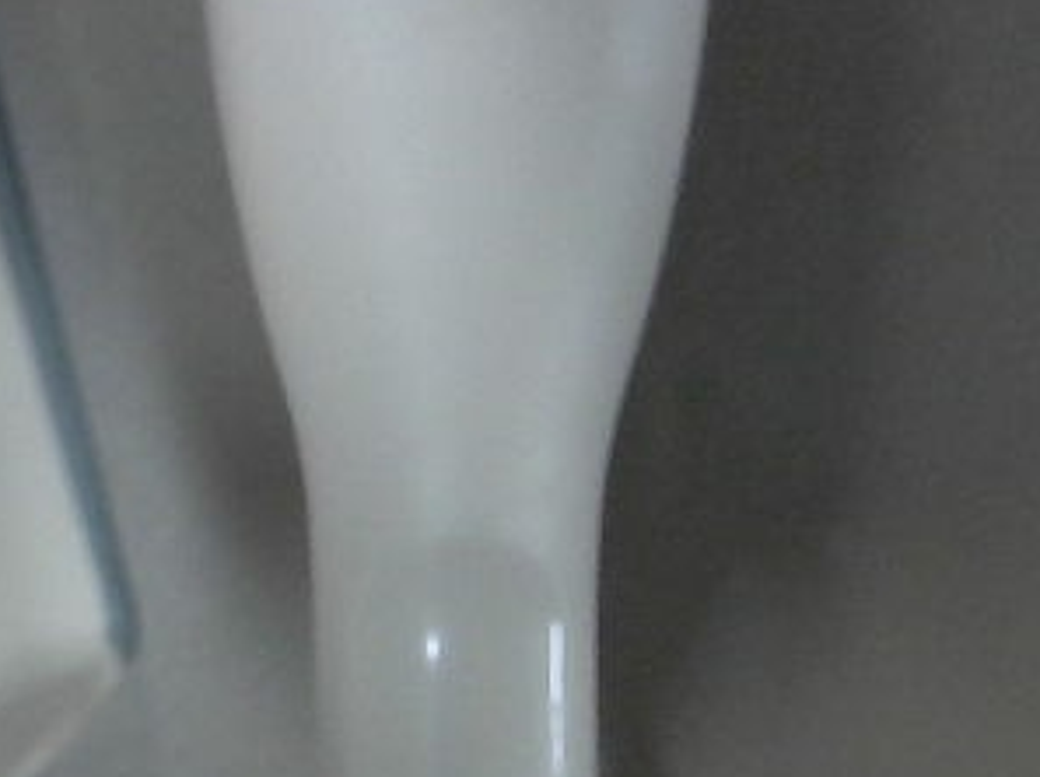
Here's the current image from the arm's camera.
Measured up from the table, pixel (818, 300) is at 0.0 centimetres.
